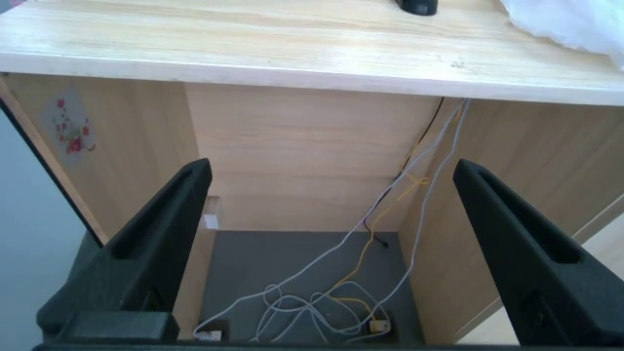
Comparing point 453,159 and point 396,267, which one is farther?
point 396,267

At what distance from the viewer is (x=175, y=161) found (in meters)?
0.73

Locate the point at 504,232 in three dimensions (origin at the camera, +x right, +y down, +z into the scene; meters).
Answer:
(0.063, 0.016, 0.099)

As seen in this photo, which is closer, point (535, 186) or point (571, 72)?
point (571, 72)

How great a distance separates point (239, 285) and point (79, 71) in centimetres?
92.2

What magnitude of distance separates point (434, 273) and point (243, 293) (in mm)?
629

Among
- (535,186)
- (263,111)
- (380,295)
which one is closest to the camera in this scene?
(535,186)

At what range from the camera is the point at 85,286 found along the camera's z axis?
72 millimetres

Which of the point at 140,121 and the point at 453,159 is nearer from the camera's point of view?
the point at 140,121

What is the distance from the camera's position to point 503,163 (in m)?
0.70

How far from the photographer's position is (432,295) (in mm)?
1005

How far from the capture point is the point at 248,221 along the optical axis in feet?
3.96

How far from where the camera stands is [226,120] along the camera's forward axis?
2.848ft

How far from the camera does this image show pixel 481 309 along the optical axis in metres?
0.77

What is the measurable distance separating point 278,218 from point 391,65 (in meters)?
0.94

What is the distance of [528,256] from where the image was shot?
0.286 feet

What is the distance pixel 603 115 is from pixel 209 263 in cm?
111.0

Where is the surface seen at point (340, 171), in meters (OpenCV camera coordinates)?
(0.112, -0.034, 1.026)

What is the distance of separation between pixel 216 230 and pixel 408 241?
2.348 ft

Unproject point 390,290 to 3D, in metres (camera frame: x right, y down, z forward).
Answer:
(0.303, 0.387, 1.134)

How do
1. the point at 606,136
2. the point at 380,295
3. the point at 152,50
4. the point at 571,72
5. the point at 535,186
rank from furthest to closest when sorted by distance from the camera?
the point at 380,295
the point at 535,186
the point at 606,136
the point at 571,72
the point at 152,50

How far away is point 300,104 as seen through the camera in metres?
0.84

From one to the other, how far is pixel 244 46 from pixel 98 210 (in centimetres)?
32.0
